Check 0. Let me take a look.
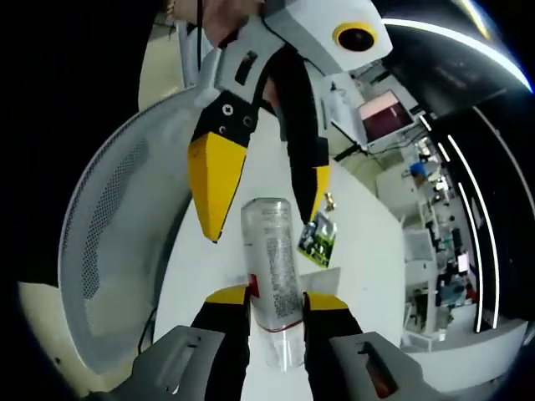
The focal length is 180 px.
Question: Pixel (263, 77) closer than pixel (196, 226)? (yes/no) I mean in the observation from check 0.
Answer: Yes

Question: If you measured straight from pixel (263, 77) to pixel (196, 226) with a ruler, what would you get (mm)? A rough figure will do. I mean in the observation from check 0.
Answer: Close to 290 millimetres.

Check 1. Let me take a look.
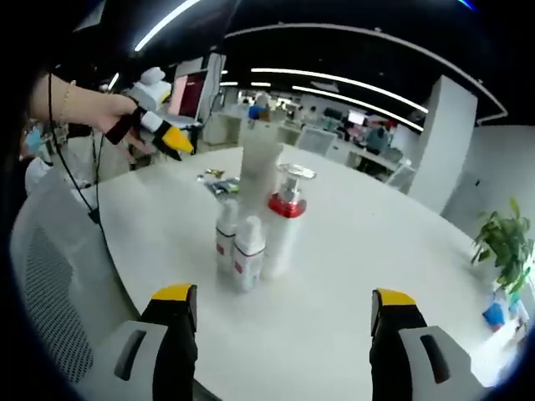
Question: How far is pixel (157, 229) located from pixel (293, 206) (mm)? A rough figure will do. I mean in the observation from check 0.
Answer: The distance is about 336 millimetres.

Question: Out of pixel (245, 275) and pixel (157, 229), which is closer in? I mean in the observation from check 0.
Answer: Closer: pixel (157, 229)

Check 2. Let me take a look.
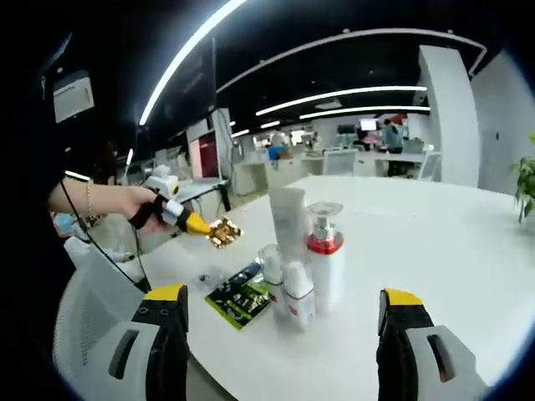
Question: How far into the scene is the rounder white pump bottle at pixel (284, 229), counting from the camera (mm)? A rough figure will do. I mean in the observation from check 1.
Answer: 197 millimetres, roughly.

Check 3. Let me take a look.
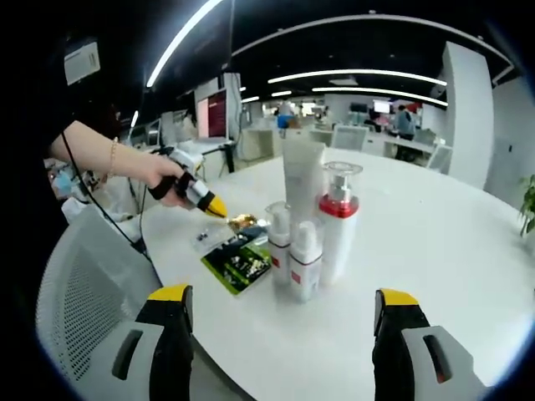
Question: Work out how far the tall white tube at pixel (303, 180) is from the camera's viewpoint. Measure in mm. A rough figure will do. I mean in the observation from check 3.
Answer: I'd say 193 millimetres.

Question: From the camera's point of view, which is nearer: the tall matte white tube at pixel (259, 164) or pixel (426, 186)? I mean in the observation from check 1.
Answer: That's the tall matte white tube at pixel (259, 164).

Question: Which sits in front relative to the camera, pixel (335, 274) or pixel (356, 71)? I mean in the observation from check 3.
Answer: The closer one is pixel (335, 274).

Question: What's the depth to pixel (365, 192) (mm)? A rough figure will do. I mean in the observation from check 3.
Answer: That's 487 millimetres.

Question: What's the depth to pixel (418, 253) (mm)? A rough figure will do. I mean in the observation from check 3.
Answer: Its depth is about 250 millimetres.

